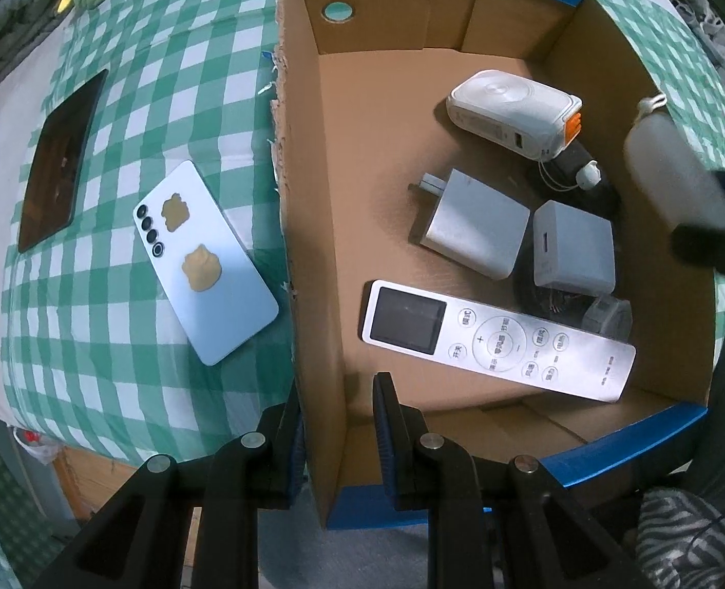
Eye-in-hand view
The surface at (80, 346) and the surface at (585, 378) sit about 15.8 inches from each other.
Along the camera's viewing axis, the surface at (585, 378) is 5.7 inches out.
Judging by eye, the surface at (80, 346) is 8.0 inches from the camera.
The distance from the camera to the surface at (572, 266) is 5.6 inches.
